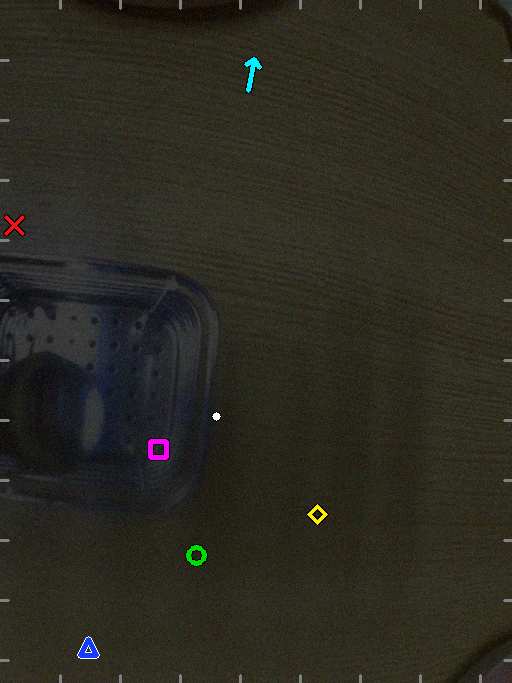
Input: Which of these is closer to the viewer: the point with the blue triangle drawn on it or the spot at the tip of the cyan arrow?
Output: The point with the blue triangle drawn on it.
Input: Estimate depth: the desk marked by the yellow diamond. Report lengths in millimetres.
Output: 282 millimeters.
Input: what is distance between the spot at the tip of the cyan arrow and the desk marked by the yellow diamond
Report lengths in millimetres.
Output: 253 millimeters.
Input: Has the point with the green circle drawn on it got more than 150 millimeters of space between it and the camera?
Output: Yes.
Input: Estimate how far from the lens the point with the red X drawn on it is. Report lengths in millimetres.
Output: 246 millimeters.
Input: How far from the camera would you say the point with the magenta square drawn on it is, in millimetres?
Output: 253 millimeters.
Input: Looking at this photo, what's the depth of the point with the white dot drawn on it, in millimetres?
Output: 268 millimeters.
